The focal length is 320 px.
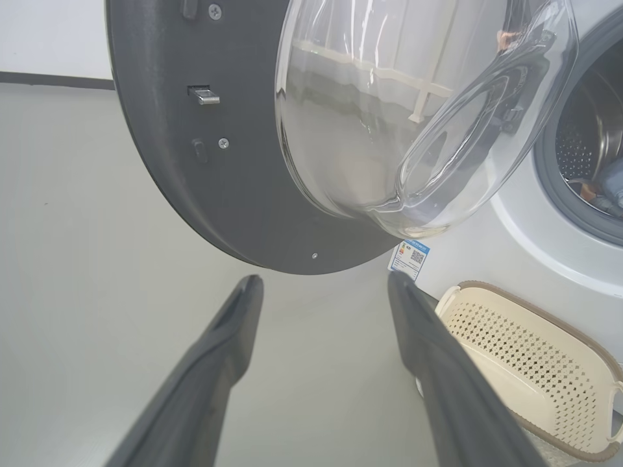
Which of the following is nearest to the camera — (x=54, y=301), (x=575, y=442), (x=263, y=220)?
(x=263, y=220)

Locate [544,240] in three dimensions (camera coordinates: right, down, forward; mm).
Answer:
(377, 13, 482)

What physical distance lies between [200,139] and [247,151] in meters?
0.034

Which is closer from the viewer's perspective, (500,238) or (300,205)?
(300,205)

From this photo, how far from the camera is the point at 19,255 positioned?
2.145 ft

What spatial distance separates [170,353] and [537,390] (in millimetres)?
639

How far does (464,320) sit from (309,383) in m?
0.319

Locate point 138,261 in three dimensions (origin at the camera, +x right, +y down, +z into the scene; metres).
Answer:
(-0.359, 0.059, 0.680)

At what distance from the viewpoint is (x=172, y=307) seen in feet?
1.975

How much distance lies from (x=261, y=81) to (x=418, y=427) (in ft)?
1.694

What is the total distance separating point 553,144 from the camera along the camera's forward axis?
0.420 meters

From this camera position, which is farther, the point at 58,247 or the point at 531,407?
the point at 58,247

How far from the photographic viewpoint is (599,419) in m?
0.417

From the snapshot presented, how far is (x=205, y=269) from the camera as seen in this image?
2.248ft

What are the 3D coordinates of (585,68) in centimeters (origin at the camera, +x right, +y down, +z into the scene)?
(34.8, -21.1, 36.1)

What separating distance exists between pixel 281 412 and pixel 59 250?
0.564 m

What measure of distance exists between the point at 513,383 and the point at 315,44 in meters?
0.640

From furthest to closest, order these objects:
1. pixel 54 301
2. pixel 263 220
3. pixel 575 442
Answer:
pixel 54 301 > pixel 575 442 > pixel 263 220

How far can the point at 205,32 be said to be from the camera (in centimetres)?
17.9

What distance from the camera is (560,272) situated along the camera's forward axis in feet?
1.552

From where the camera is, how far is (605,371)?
446mm

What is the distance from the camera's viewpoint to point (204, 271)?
0.682 meters
